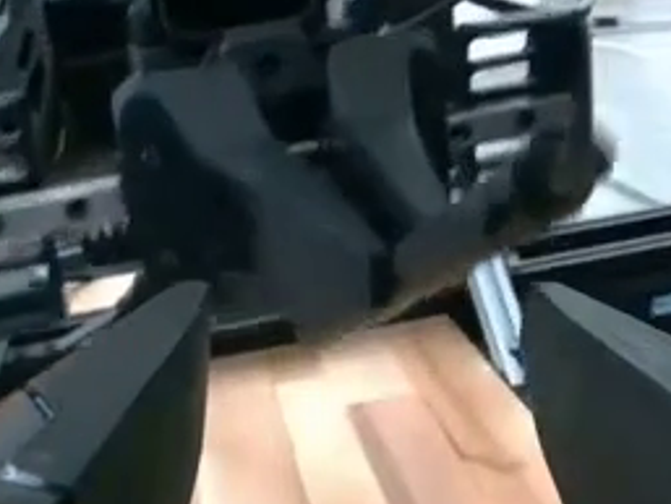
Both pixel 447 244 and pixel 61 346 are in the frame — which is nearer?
pixel 447 244

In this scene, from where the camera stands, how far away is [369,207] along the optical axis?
18.9cm

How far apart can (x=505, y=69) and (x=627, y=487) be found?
151mm

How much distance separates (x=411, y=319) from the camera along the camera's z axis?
592mm

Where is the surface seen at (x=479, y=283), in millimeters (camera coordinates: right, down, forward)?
(89, 19, 536)

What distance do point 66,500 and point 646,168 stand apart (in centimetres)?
347.5

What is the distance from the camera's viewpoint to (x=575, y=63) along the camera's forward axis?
21.9cm

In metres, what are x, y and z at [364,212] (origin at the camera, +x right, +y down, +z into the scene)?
(0.006, -0.009, 0.189)

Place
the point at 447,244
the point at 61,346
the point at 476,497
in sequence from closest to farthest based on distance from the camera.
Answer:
the point at 447,244, the point at 476,497, the point at 61,346

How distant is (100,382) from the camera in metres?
0.077

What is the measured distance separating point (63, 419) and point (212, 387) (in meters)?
0.477

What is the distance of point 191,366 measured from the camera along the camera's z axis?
9.3cm

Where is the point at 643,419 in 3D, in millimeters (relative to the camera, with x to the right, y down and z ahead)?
(28, 15, 79)

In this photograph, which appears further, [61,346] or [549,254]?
[549,254]

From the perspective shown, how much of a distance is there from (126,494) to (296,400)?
1.457 feet

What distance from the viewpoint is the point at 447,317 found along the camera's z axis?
58.9cm

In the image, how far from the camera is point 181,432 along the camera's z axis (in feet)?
0.296

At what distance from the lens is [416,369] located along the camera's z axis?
53.3 cm

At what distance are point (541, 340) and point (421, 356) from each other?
1.474 ft

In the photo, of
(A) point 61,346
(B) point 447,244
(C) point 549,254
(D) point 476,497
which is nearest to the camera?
(B) point 447,244

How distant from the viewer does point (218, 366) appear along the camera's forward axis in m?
0.562
